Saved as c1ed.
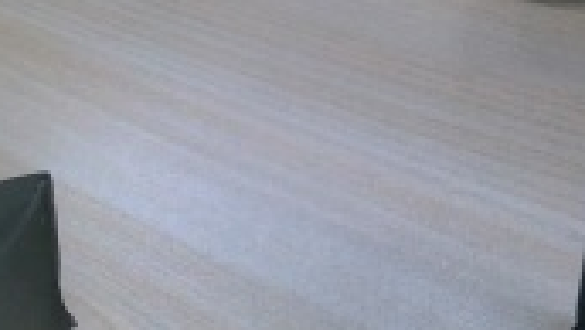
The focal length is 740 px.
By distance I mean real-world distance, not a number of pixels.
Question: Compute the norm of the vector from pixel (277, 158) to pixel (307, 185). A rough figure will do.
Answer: 0.01 m

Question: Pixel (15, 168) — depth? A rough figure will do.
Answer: 0.17 m

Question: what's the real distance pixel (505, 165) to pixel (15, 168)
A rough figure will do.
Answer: 0.11 m

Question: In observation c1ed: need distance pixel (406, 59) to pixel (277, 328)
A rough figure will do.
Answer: 0.06 m

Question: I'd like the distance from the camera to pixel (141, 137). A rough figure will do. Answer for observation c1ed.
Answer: 0.16 m

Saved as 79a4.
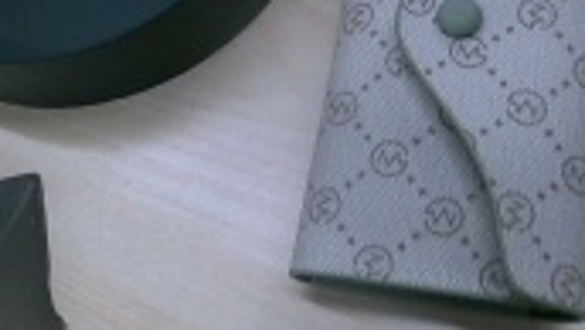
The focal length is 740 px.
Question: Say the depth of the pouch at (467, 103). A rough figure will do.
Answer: 0.16 m

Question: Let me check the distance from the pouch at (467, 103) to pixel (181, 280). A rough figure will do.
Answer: 0.08 m

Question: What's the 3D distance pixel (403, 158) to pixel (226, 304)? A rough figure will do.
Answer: 0.06 m

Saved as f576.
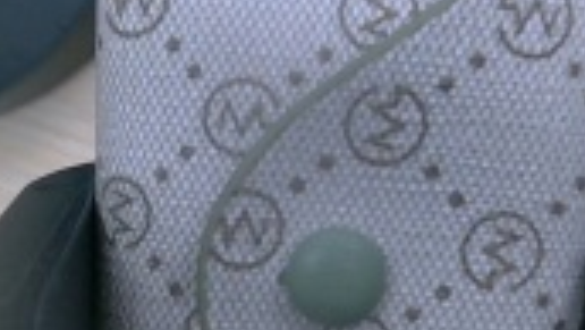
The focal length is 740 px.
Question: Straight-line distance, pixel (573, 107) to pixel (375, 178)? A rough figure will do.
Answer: 0.02 m

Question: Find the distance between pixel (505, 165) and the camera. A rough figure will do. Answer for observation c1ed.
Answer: 0.14 m

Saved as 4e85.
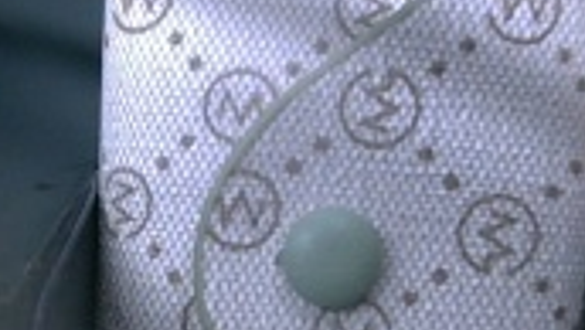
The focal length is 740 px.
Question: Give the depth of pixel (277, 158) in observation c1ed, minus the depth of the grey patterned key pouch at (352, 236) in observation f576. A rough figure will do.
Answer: 0.07 m

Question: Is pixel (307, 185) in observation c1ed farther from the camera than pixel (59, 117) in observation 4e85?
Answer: No

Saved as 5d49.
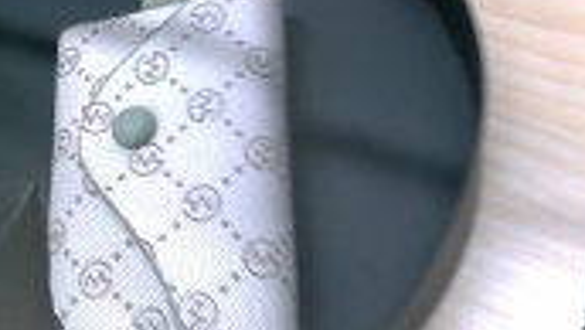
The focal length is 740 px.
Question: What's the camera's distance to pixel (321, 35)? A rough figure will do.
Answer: 0.20 m

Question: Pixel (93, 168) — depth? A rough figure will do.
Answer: 0.17 m

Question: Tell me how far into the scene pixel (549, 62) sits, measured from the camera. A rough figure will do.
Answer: 0.19 m

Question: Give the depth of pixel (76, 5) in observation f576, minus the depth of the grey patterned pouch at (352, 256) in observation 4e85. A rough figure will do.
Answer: 0.10 m

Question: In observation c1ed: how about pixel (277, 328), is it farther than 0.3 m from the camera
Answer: No

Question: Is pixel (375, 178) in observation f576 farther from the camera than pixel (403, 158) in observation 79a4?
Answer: No

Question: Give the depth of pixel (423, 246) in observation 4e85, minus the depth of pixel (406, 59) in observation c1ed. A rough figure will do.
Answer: -0.08 m

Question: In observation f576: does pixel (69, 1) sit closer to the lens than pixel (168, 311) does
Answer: No

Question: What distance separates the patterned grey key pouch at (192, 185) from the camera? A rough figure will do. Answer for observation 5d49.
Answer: 0.17 m

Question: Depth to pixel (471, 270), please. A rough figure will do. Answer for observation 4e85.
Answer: 0.08 m

